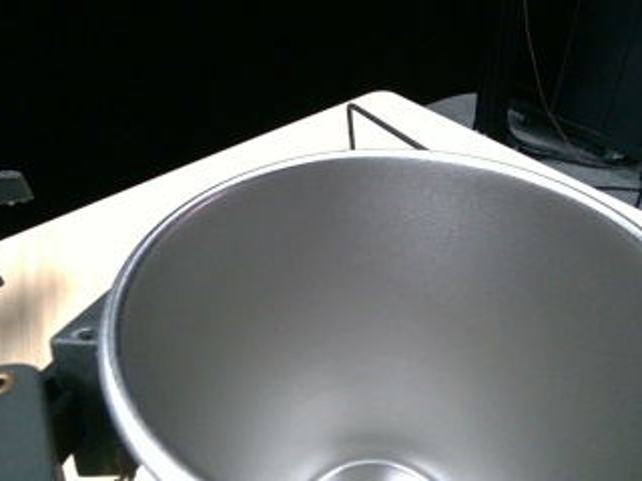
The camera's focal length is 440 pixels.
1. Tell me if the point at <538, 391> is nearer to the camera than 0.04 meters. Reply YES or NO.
NO
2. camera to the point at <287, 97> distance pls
approximately 1.126 meters
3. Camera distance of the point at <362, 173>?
approximately 0.096 meters
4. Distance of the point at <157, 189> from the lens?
approximately 0.486 meters
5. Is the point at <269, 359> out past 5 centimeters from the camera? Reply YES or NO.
YES
